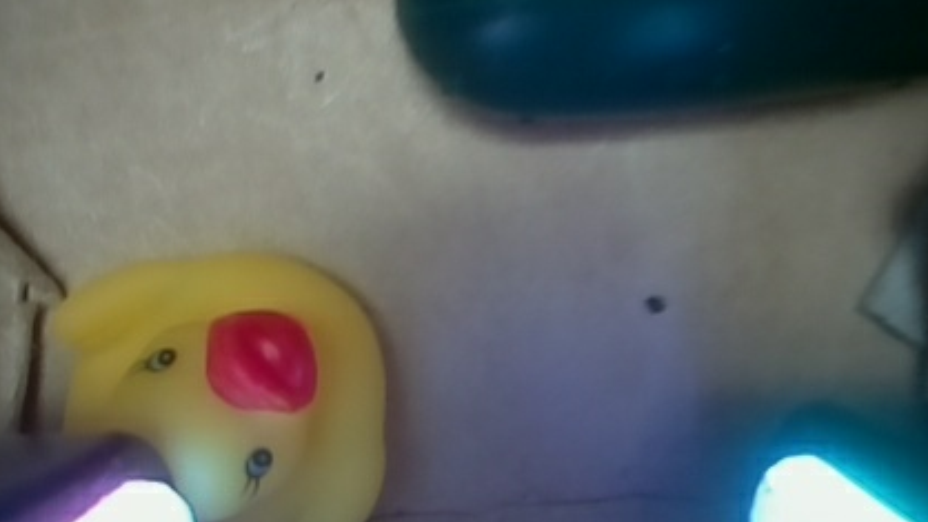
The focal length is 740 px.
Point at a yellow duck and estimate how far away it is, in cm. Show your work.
Pixel: (238, 363)
Opposite edges: (67, 408), (382, 408)
Span in pixels = 382 - 67 = 315 px
Physical span ~ 3.3 cm
Distance from the camera = focal length * physical span / span in pixels = 740 * 3.3 / 315 = 7.8 cm
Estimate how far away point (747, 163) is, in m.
0.08
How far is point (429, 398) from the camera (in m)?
0.08
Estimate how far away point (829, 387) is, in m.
0.08
